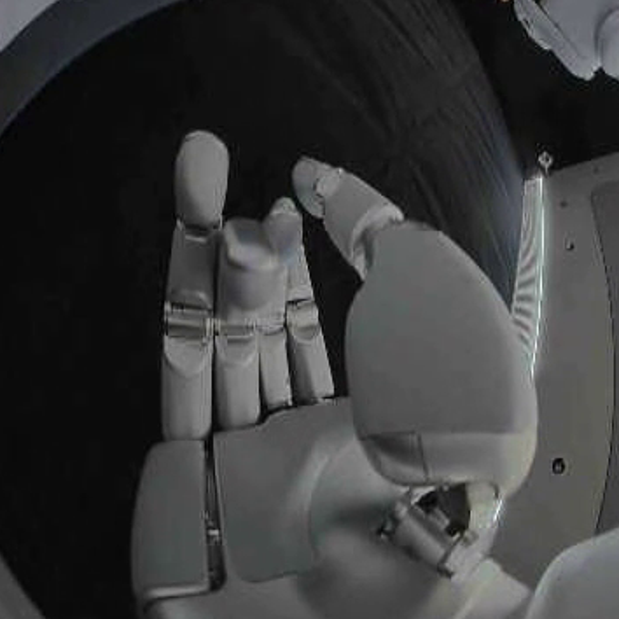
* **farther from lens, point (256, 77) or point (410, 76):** point (410, 76)
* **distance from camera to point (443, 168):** 97.9 cm
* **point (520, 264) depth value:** 160.1 cm
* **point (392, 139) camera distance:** 80.1 cm
